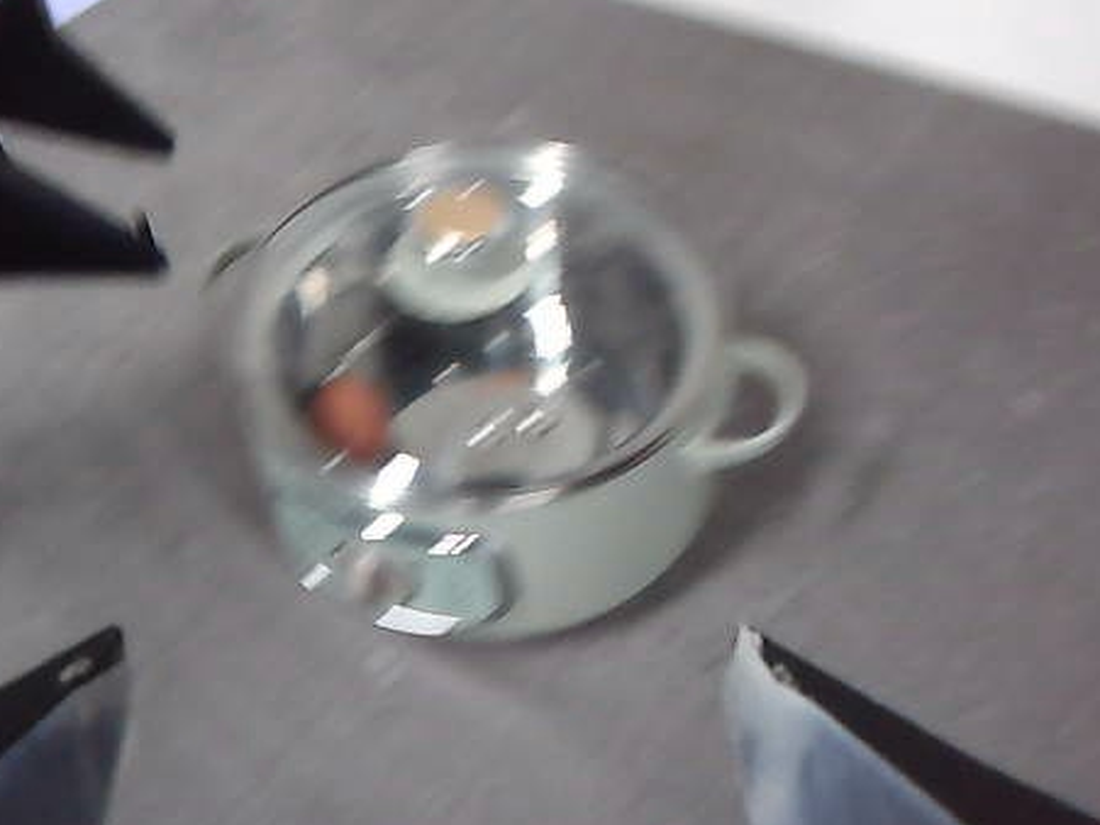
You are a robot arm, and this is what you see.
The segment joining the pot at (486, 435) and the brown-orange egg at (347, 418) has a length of 3 inches.
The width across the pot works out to 9 inches.
